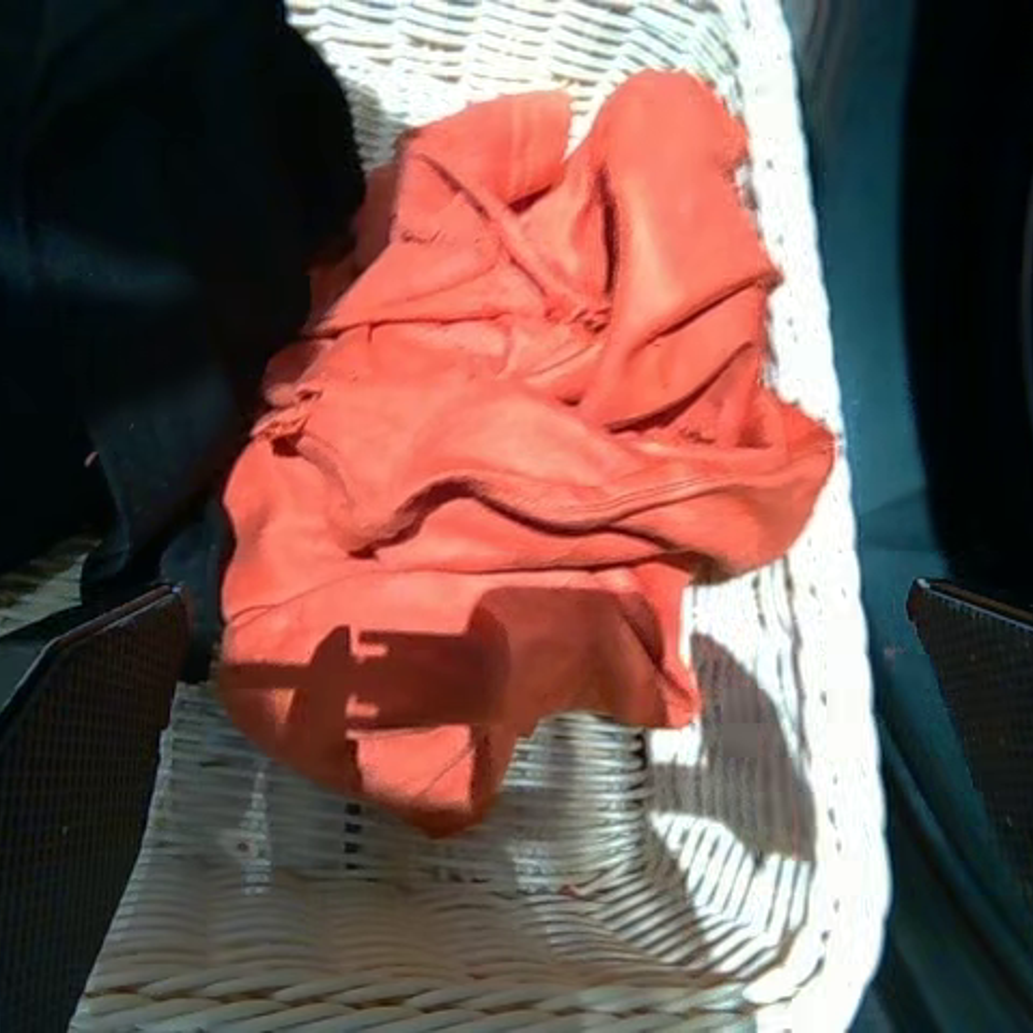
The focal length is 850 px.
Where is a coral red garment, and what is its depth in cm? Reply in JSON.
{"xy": [489, 474], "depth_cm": 19.9}
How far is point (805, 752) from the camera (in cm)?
19.7
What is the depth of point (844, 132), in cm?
24.1
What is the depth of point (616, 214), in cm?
22.2
